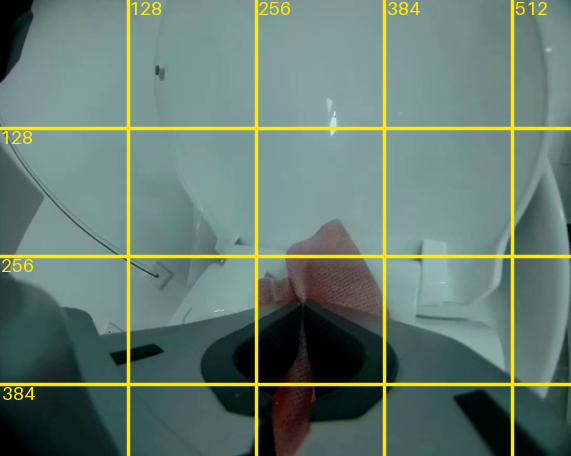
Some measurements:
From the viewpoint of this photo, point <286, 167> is 0.13 meters away.
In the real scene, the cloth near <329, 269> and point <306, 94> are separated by 0.12 meters, point to point.
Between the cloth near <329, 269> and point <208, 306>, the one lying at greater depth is point <208, 306>.
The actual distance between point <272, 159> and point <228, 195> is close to 0.09 meters.
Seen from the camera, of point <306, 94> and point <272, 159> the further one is point <272, 159>.
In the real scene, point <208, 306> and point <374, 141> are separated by 0.25 meters, point to point.
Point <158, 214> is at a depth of 0.60 meters.
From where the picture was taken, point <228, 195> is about 0.19 meters away.
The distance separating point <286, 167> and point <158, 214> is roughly 0.72 meters.
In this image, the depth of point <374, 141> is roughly 0.07 meters.
